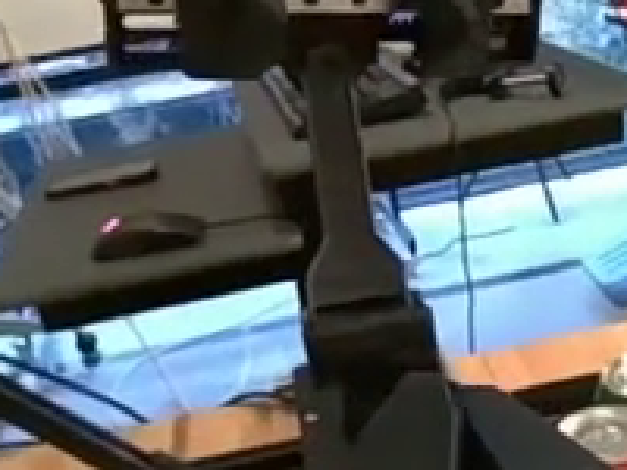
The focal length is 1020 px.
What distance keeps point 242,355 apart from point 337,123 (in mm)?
2231

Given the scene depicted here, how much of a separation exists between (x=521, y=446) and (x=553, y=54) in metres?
1.28

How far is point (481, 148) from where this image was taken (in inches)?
42.67

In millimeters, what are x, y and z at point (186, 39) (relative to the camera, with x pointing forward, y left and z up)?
(398, 48, 76)

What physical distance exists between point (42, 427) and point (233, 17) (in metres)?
0.41

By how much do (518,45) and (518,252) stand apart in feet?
9.37

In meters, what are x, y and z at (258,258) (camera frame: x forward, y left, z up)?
(1.098, 0.056, -0.025)

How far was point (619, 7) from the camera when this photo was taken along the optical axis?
275.8cm

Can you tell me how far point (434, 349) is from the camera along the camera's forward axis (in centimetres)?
70.0

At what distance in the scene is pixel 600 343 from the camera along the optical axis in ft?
2.87

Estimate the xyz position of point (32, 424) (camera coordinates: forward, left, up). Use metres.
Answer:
(0.699, 0.188, -0.128)

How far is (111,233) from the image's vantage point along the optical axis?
3.787ft

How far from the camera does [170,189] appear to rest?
1.33m

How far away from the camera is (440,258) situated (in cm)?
328.5

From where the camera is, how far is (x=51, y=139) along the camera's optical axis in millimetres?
3357

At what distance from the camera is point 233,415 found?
2.911ft

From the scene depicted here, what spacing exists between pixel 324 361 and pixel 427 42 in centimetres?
32.7
